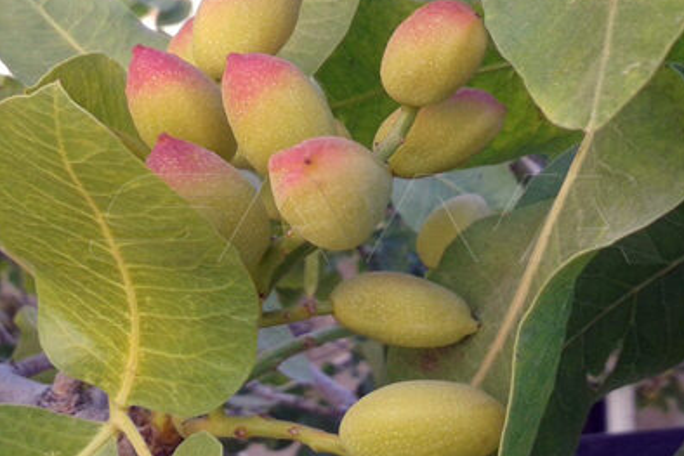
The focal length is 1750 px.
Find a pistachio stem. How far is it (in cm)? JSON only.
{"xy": [261, 430], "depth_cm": 25.4}
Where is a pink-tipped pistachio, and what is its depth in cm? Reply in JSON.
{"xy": [214, 193], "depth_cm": 23.6}
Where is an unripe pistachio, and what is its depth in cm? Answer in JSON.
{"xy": [422, 427], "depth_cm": 23.4}
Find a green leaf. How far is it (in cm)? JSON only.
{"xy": [113, 260], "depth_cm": 23.5}
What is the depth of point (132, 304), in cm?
24.2
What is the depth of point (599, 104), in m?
0.209
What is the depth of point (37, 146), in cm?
22.0
